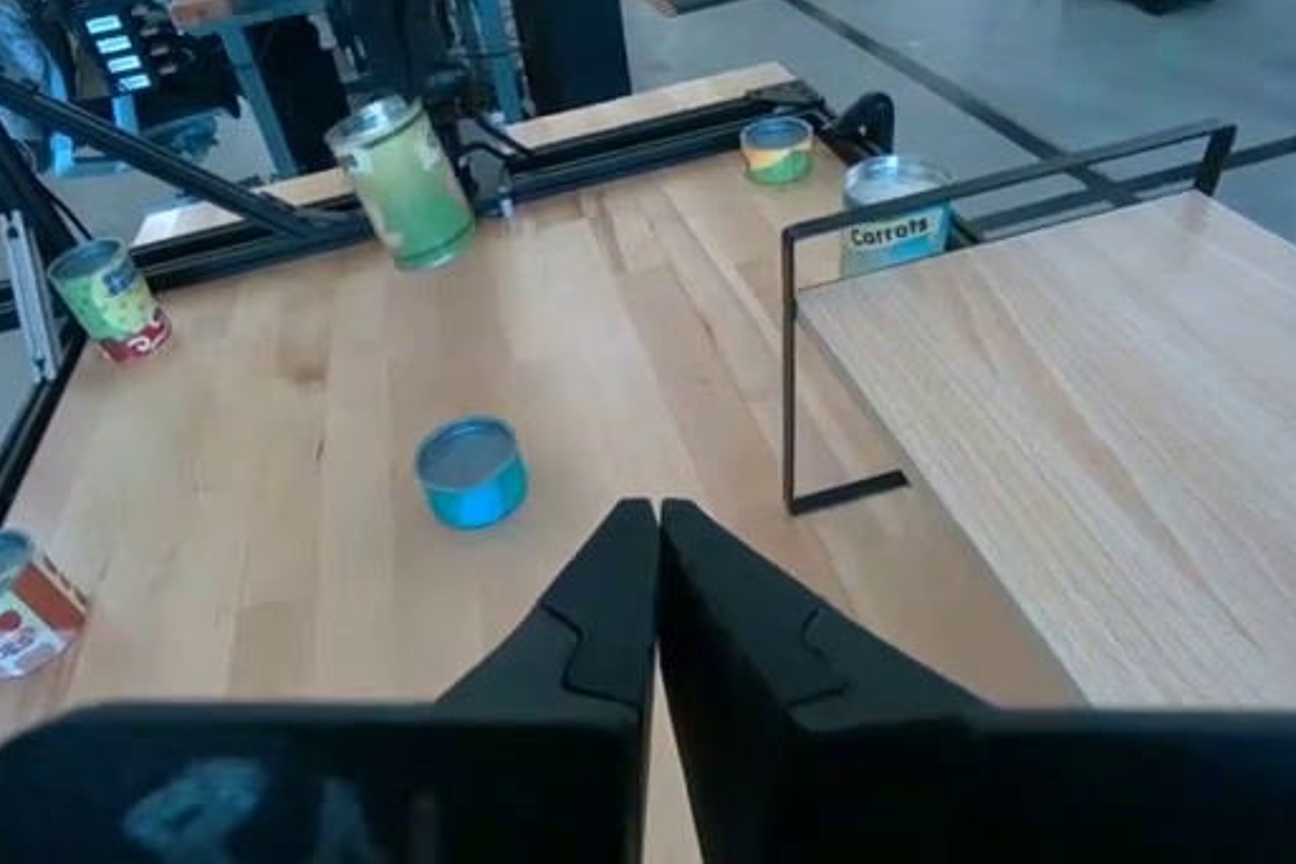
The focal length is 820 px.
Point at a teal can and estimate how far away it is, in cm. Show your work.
Location: (466, 458)
Edges: (422, 489), (518, 457)
Apparent span = √((518 − 422)² + (489 − 457)²) = 101 px
True span ≈ 5.9 cm
Depth = focal length × true span ÷ apparent span = 820 × 5.9 ÷ 101 = 47.9 cm
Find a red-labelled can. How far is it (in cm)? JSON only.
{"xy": [1, 602], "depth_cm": 44.2}
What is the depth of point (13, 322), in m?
0.78
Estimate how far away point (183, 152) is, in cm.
212.0
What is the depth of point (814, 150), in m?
0.77
